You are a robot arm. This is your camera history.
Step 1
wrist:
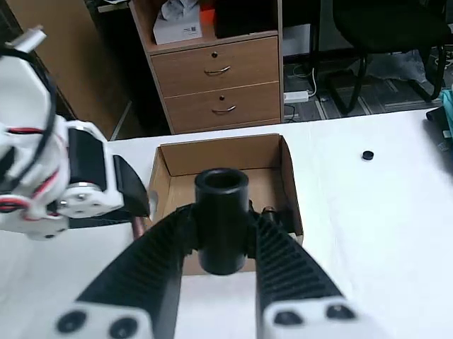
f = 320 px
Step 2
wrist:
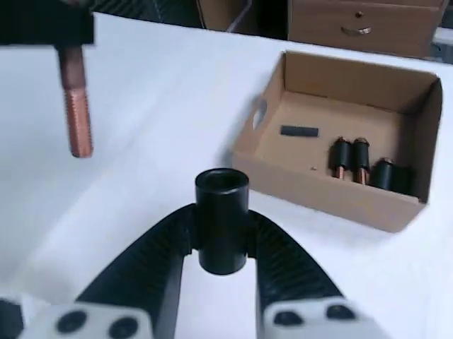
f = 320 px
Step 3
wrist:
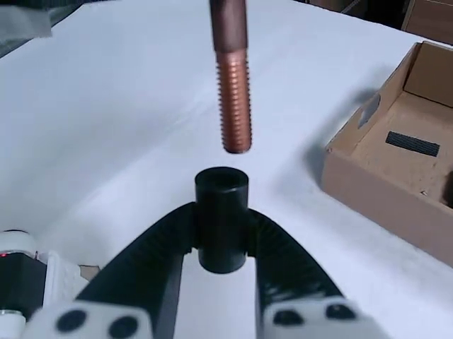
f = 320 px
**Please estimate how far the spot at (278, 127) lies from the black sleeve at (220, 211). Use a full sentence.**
The 3D distance between the spot at (278, 127) and the black sleeve at (220, 211) comes to 27 centimeters.

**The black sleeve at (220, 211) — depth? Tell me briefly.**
The depth of the black sleeve at (220, 211) is 13 centimeters.

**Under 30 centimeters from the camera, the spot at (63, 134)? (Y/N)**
N

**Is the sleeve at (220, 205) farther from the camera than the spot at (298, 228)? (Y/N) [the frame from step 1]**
N

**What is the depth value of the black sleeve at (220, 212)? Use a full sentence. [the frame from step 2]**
From the lens, the black sleeve at (220, 212) is about 13 centimeters away.

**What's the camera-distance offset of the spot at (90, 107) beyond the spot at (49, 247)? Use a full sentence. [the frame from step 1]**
Subtracting the depth of the spot at (49, 247) from that of the spot at (90, 107) gives 106 centimeters.

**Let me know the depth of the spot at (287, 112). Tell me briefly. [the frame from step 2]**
The depth at the spot at (287, 112) is 46 centimeters.

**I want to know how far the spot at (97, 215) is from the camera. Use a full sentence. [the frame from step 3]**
Looking through the camera, the spot at (97, 215) is about 34 centimeters away.

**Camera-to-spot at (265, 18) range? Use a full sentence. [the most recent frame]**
The z-distance from the camera to the spot at (265, 18) is 52 centimeters.

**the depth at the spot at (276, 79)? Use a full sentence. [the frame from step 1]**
From where the picture was taken, the spot at (276, 79) is about 140 centimeters away.

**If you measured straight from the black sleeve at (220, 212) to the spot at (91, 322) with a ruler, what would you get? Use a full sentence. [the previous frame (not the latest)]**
The segment joining the black sleeve at (220, 212) and the spot at (91, 322) has a length of 6 centimeters.

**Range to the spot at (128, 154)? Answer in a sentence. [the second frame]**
The camera's distance to the spot at (128, 154) comes out to 46 centimeters.

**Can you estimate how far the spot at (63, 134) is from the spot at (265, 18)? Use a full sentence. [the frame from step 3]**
The segment joining the spot at (265, 18) and the spot at (63, 134) has a length of 36 centimeters.

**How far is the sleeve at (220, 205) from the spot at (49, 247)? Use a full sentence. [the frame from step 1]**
The spot at (49, 247) lies at a distance from the sleeve at (220, 205) of about 44 centimeters.

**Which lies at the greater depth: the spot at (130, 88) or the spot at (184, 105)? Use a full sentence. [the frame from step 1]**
In terms of distance to the camera, between the spot at (130, 88) and the spot at (184, 105) the larger belongs to the spot at (130, 88).

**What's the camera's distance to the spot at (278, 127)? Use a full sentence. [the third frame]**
The z-distance from the camera to the spot at (278, 127) is 38 centimeters.

